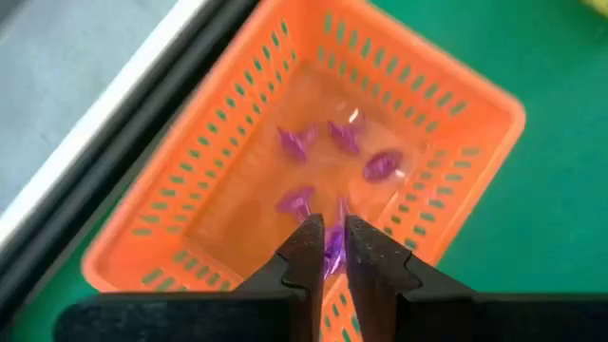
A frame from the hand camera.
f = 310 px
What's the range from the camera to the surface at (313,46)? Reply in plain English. I'd estimate 15.5 cm.
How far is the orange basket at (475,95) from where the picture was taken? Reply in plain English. 12.2 cm, roughly.
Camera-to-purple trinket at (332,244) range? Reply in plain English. It's 16.7 cm away.
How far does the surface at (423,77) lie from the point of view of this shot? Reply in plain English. The depth is 13.1 cm.
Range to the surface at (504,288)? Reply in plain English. Around 17.2 cm.
